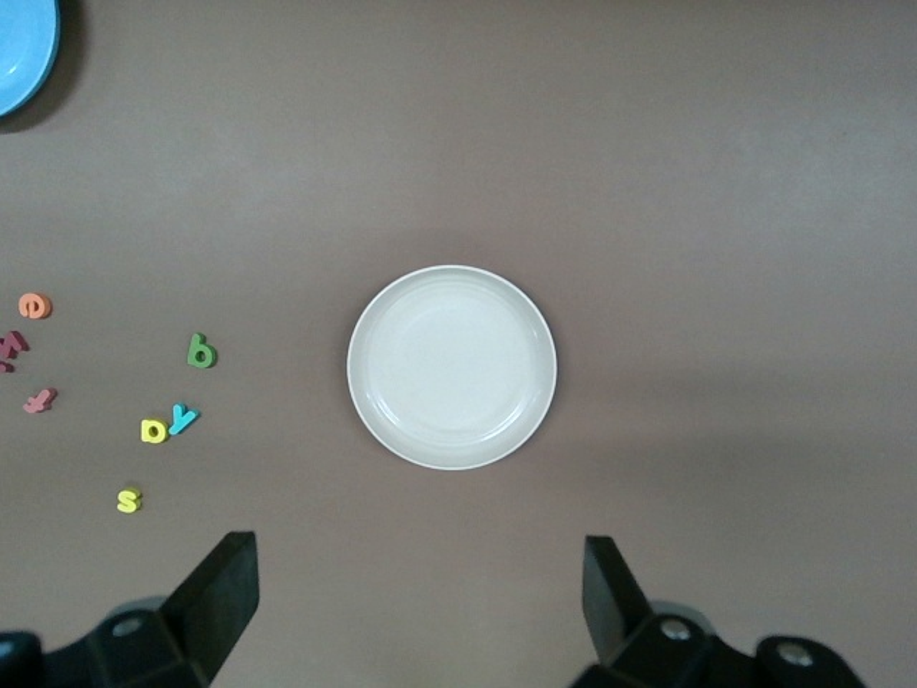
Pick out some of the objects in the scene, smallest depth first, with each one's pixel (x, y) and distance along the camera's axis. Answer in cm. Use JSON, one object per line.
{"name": "white plate", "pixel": [450, 367], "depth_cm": 54.7}
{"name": "green letter", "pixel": [201, 354], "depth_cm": 55.7}
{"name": "yellow letter", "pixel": [154, 430], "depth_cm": 57.2}
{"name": "yellow letter", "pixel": [129, 499], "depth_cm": 57.6}

